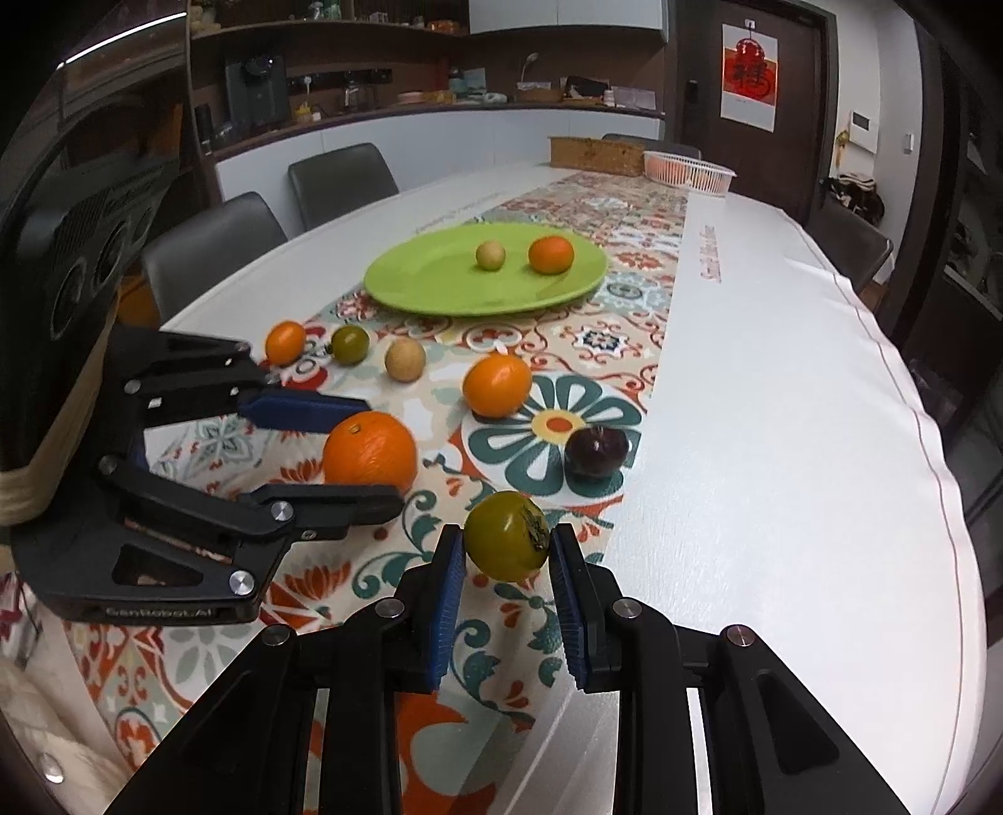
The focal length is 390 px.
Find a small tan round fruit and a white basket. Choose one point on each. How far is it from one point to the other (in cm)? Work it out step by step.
Small tan round fruit: at (405, 355), depth ≈ 22.1 cm
White basket: at (677, 171), depth ≈ 74.3 cm
Offset across the image ≈ 78.2 cm
Depth offset = 74.3 - 22.1 = 52.2 cm
Total distance = √(offset across the image² + depth offset²) = √(78.2² + 52.2²) = 94.0 cm
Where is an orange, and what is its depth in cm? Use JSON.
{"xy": [370, 448], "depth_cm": 13.7}
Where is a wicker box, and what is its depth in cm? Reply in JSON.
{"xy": [569, 151], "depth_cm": 86.9}
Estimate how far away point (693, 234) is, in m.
0.466
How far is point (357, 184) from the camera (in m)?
0.996
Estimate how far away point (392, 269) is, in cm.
33.6
